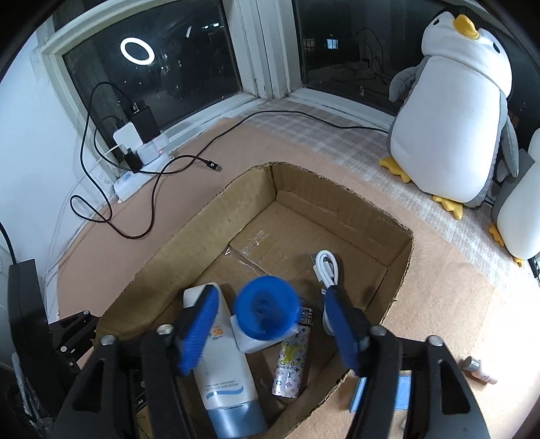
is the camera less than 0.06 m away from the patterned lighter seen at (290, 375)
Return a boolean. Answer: False
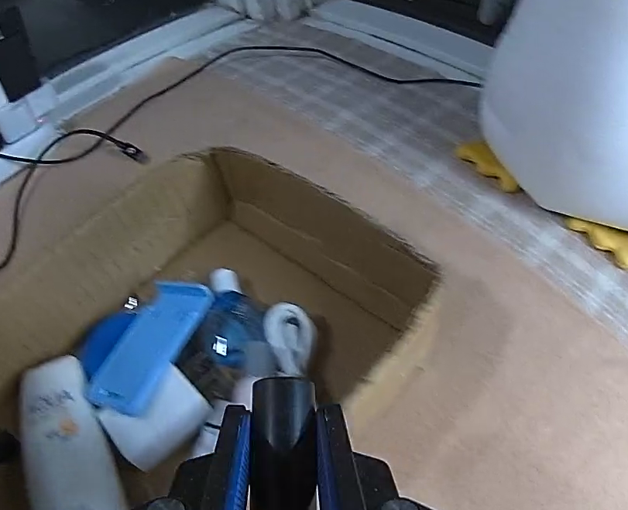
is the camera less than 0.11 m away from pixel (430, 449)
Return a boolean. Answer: False
